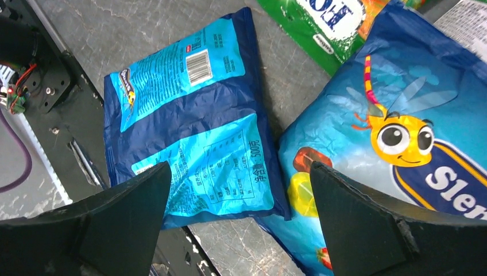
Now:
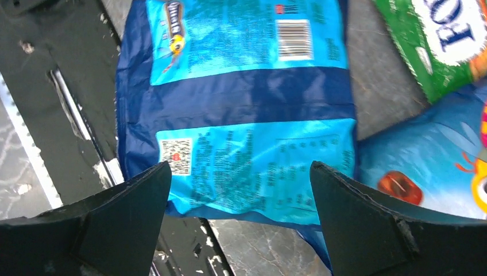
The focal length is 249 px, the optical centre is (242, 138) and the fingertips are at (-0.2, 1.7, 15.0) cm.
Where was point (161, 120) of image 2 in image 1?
[130, 156]
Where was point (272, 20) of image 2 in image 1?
[182, 59]
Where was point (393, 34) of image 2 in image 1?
[288, 33]
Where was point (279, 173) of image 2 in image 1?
[203, 173]
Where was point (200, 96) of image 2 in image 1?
[148, 130]
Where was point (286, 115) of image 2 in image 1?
[204, 126]
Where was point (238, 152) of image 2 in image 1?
[175, 164]
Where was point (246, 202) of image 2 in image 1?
[191, 203]
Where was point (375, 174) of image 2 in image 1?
[290, 154]
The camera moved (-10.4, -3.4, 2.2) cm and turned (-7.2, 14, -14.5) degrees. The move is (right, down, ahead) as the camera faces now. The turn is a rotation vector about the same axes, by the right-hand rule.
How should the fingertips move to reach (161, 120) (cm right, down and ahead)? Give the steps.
In image 1: (130, 156)
Lens distortion: small
Without the rotation = (130, 156) rotated by (7.2, -14, 14.5) degrees = (49, 83)
Disparity in x = 49 - 161 = -112 px
Pixels from centre = 49 - 242 = -193 px
Depth = (focal length · move right - pixels from centre · move ahead) / disparity = (249 · (-10.4) - (-193) · 2.2) / (-112) = (-2589.6 - (-424.6)) / (-112) = -2165 / (-112) = 19.3 cm
Right of the camera = (x - centre x) · depth / focal length = (161 - 242) · 19.3 / 249 = -6.3 cm
Down from the camera = (y - centre y) · depth / focal length = (120 - 138) · 19.3 / 249 = -1.4 cm
From the fingertips = (right, down, depth) - fingertips = (-6.3, -1.4, 19.3) - (-0.2, 1.7, 15.0) = (-6.1, -3.1, 4.3) cm
Would the fingertips close on that exact spot? no
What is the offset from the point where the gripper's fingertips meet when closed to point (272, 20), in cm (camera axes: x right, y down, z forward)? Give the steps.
In image 1: (182, 59)
Lens distortion: small
Without the rotation = (182, 59) rotated by (7.2, -14, 14.5) degrees = (138, -9)
Disparity in x = 138 - 272 = -134 px
Pixels from centre = 138 - 242 = -104 px
Depth = (focal length · move right - pixels from centre · move ahead) / disparity = (249 · (-10.4) - (-104) · 2.2) / (-134) = (-2589.6 - (-228.8)) / (-134) = -2360.8 / (-134) = 17.6 cm
Right of the camera = (x - centre x) · depth / focal length = (272 - 242) · 17.6 / 249 = 2.1 cm
Down from the camera = (y - centre y) · depth / focal length = (20 - 138) · 17.6 / 249 = -8.3 cm
From the fingertips = (right, down, depth) - fingertips = (2.1, -8.3, 17.6) - (-0.2, 1.7, 15.0) = (2.3, -10.0, 2.6) cm
Would the fingertips close on that exact spot? no
